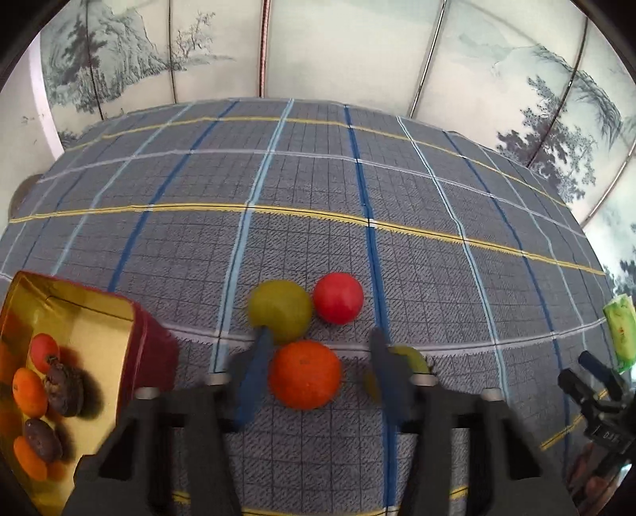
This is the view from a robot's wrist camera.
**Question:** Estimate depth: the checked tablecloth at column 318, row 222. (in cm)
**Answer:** 20.1 cm

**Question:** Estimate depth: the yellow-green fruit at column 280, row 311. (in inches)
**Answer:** 4.9 in

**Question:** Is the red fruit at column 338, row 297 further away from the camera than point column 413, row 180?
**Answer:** Nope

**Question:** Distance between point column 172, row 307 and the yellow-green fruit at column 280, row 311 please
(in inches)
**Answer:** 3.2 in

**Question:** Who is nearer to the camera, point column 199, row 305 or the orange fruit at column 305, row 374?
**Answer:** The orange fruit at column 305, row 374

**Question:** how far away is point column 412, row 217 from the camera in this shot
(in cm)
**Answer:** 21.9 cm

